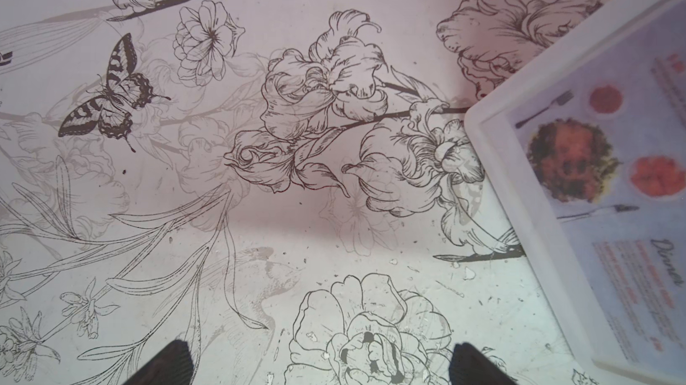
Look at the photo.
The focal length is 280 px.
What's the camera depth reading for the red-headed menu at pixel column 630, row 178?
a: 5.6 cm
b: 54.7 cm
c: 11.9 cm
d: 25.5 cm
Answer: c: 11.9 cm
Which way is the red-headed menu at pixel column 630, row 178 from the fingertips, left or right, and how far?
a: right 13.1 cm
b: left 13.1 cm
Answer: a: right 13.1 cm
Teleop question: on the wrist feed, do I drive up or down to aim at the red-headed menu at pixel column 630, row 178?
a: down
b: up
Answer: b: up
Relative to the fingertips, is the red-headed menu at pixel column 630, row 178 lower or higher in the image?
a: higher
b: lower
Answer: a: higher
